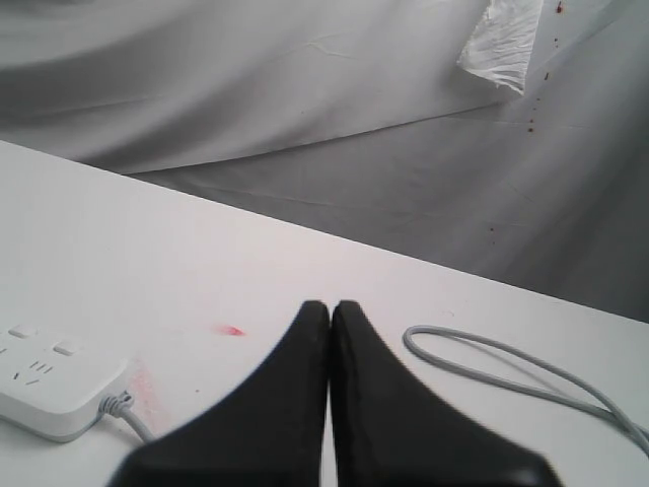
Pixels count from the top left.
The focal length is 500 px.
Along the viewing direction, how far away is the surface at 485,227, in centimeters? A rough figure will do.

Roughly 111 cm.

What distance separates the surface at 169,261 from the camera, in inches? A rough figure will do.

Around 23 in.

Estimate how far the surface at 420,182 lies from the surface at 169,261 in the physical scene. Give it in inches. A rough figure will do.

Approximately 27 in.

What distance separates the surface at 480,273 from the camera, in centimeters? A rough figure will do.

Around 114 cm.

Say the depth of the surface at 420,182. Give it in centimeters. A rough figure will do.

Its depth is about 111 cm.

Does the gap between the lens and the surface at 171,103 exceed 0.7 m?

Yes.

